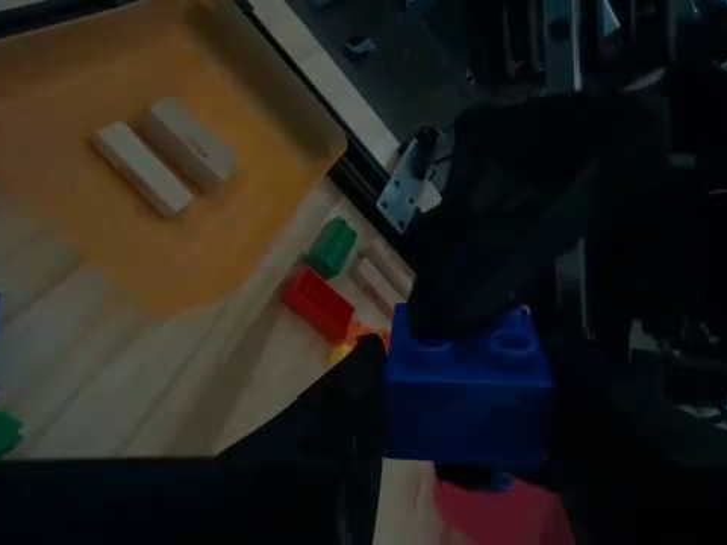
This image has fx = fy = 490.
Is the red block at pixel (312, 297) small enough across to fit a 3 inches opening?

Yes.

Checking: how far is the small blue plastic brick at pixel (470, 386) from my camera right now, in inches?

~3.4 inches.

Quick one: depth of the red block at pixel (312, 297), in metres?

~0.442 metres.

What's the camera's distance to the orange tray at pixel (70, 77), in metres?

~0.359 metres.

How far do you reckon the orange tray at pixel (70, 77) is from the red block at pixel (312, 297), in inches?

~9.7 inches.

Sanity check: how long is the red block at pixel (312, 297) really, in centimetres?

~6.9 centimetres.

